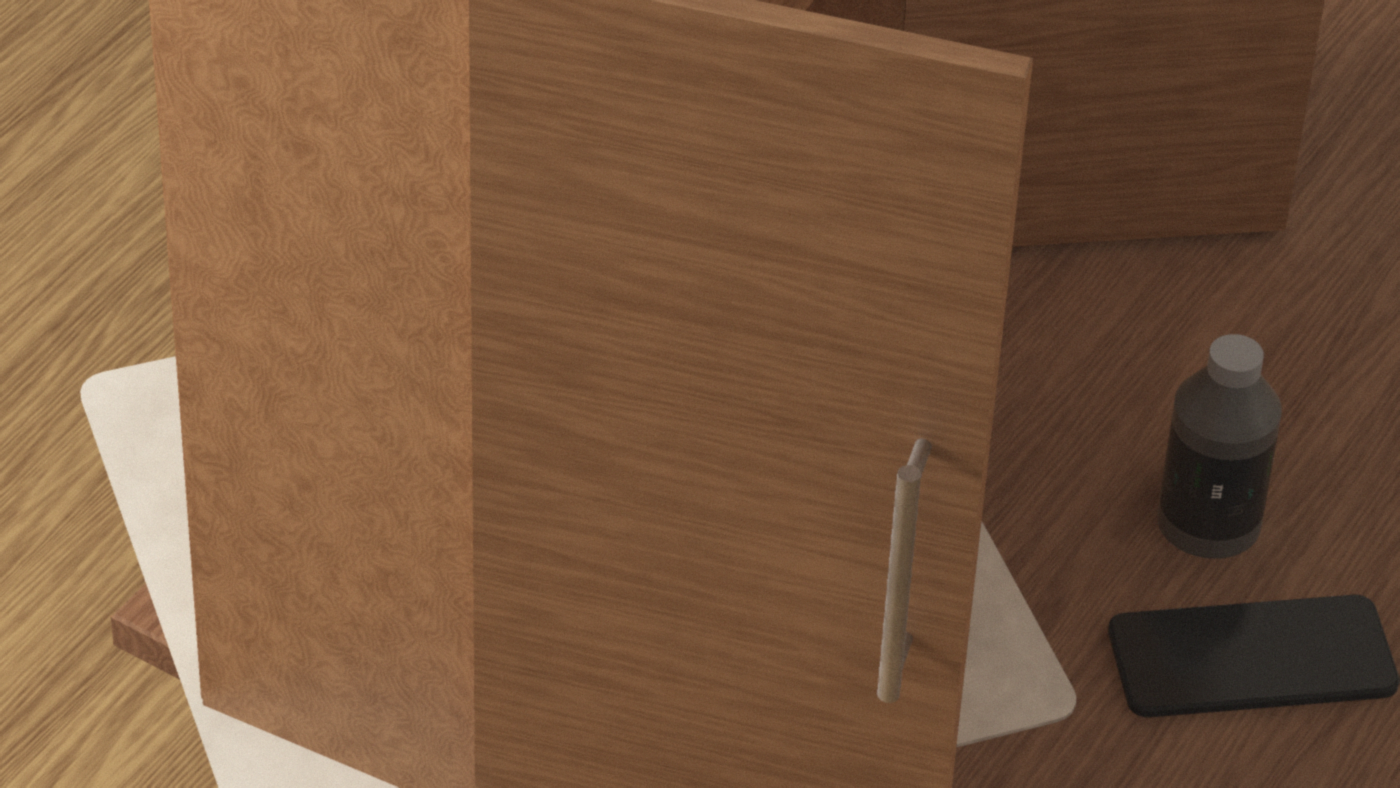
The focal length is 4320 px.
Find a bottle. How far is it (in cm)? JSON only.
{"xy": [1220, 453], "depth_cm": 242.3}
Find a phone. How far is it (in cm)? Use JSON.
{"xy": [1252, 655], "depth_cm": 241.8}
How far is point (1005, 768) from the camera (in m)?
2.364
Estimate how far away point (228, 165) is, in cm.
207.5
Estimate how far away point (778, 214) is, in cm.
194.6
